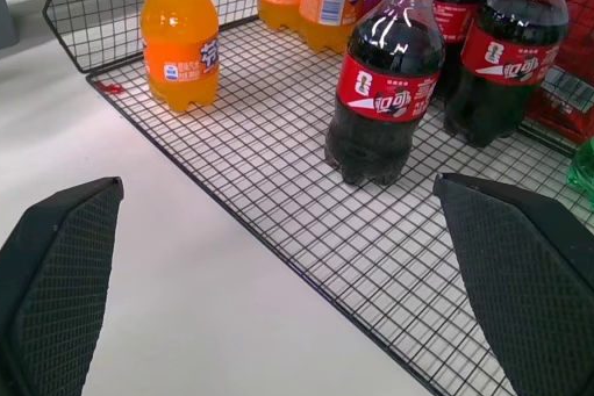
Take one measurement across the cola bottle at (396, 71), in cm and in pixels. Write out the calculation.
Actual span ≈ 6.0 cm
Edges: (343, 58), (436, 81)
Span in pixels = √((436 - 343)² + (81 - 58)²) = 96 px
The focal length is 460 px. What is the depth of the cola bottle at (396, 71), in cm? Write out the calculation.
Distance = focal length · actual span / span in pixels = 460 · 6.0 / 96 = 28.8 cm
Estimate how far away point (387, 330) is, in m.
0.252
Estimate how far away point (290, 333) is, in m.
0.246
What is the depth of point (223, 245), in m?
0.289
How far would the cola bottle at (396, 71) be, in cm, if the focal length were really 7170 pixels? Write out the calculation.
Distance = focal length · actual span / span in pixels = 7170 · 6.0 / 96 = 448.1 cm
